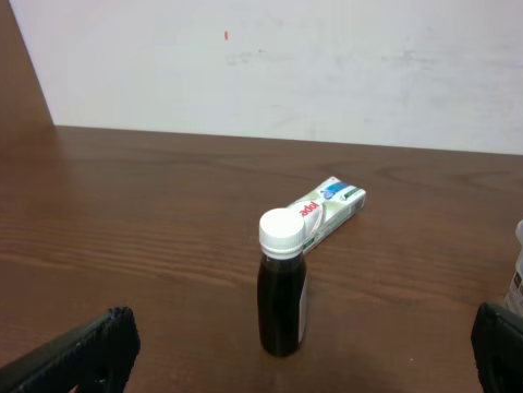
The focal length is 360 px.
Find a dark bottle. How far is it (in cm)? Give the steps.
Pixel: (283, 265)
Endpoints: (257, 282), (305, 282)
Size in the image = 305 - 257 = 48 px
Real size ≈ 3.4 cm
Distance = focal length · real size / size in the image = 360 · 3.4 / 48 = 25.5 cm
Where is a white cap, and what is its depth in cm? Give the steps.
Pixel: (283, 230)
Endpoints: (282, 209), (282, 259)
Size in the image = 259 - 209 = 50 px
Real size ≈ 3.3 cm
Distance = focal length · real size / size in the image = 360 · 3.3 / 50 = 23.8 cm
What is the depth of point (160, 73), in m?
0.59
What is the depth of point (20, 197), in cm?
45.5
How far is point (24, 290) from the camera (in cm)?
32.0
